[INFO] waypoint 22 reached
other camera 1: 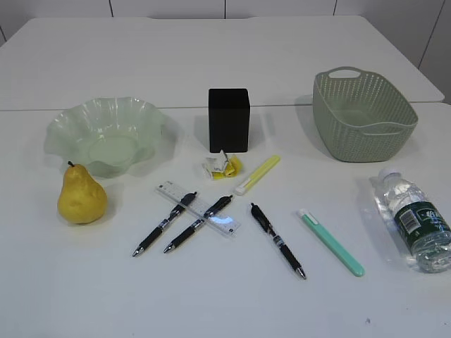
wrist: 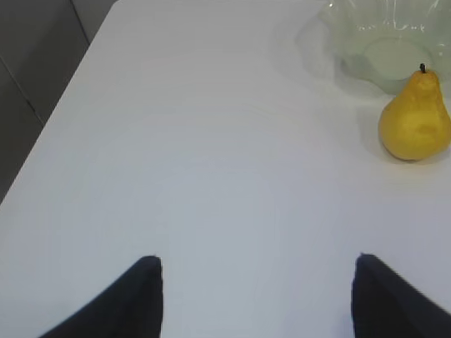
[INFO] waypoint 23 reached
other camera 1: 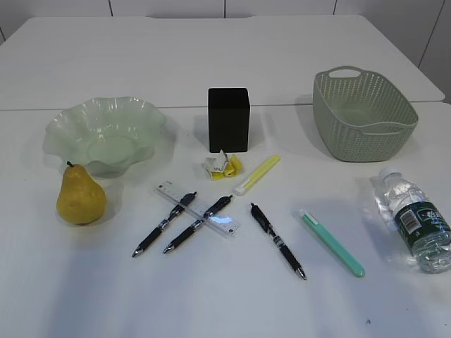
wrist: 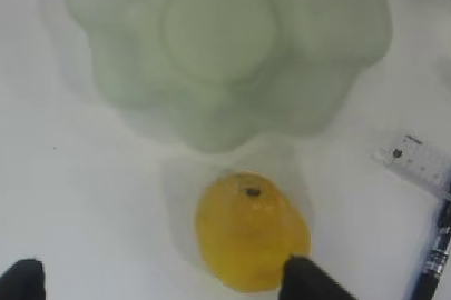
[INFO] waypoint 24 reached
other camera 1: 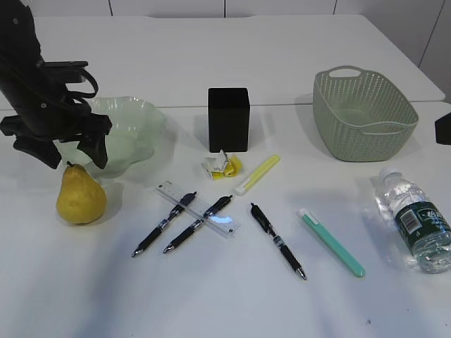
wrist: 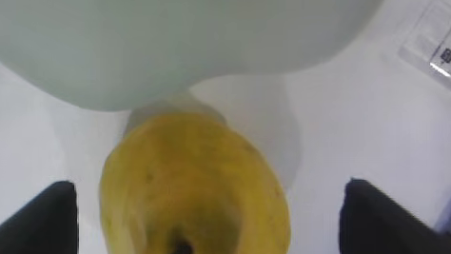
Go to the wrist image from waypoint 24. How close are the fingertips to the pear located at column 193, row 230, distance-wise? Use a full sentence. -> The straight-line distance between the gripper tips and the pear located at column 193, row 230 is 1.1 cm.
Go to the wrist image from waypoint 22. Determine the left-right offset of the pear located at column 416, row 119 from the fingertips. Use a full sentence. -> Measured left/right from the fingertips, the pear located at column 416, row 119 sits 15.5 cm right.
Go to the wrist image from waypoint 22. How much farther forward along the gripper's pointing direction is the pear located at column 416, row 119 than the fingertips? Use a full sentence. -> Along the gripper's pointing direction, the pear located at column 416, row 119 lies ahead of the fingertips by 28.6 cm.
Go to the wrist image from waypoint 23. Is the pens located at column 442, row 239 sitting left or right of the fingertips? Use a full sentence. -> In the photo, the pens located at column 442, row 239 are found to the right of the gripper.
